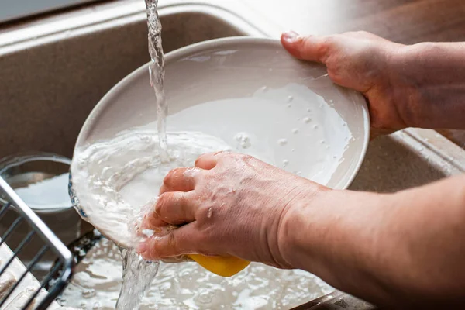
How far from the camera would you say the white plate is? Answer in a sentence.
The white plate appears at a camera distance of 0.817 m.
camera to the yellow sponge distance pls
Answer in a sentence.
From the lens, the yellow sponge is about 0.648 m away.
From the yellow sponge seen at 220,264, how far is the white plate seen at 248,107? Answer in a sentence.
The real-world distance between the yellow sponge seen at 220,264 and the white plate seen at 248,107 is approximately 0.209 m.
